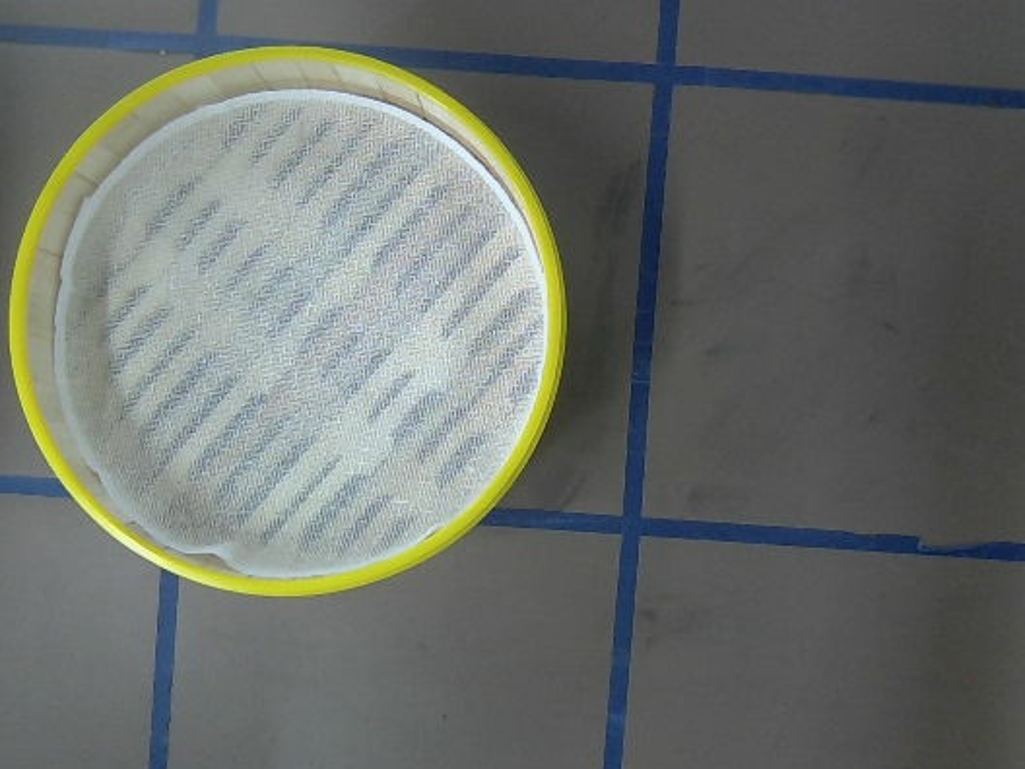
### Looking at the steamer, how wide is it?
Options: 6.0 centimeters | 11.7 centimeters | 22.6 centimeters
22.6 centimeters

